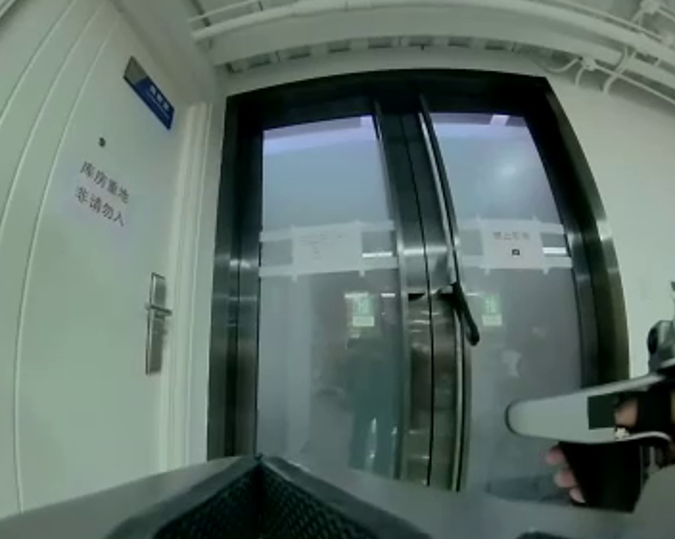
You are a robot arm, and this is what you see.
**Question:** Give the 3D distance separating the spot at 192,70 and the spot at 202,142. In centimetres, please. Roughly is fine. Spell it out.
**Answer:** forty-one centimetres

**Question:** need distance the spot at 194,369 to the spot at 223,447
In centimetres, please. Roughly is fine. Spell it out.
**Answer:** thirty-nine centimetres

**Question:** How far does the camera sit from the spot at 223,447, in centimetres? Roughly is fine. Spell it out.
**Answer:** one hundred one centimetres

**Question:** Where along the depth axis is the spot at 334,114, counting from the camera, in centimetres? Roughly is fine. Spell it out.
**Answer:** one hundred sixty-one centimetres

